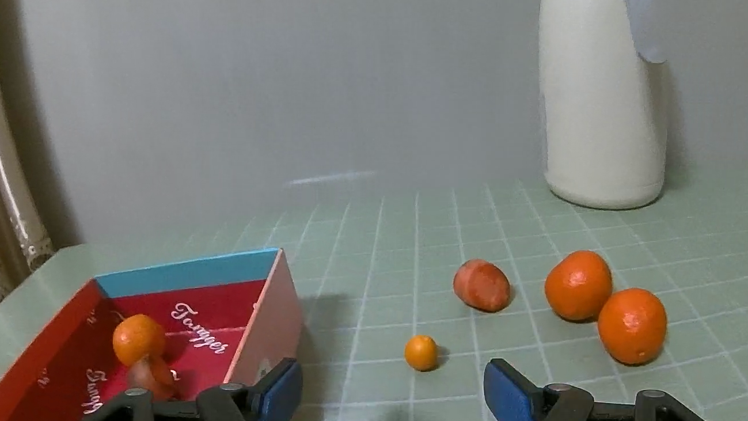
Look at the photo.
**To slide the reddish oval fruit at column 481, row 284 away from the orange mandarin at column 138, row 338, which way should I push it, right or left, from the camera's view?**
Right.

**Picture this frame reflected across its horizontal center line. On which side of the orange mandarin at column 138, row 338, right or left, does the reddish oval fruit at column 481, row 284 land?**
Right.

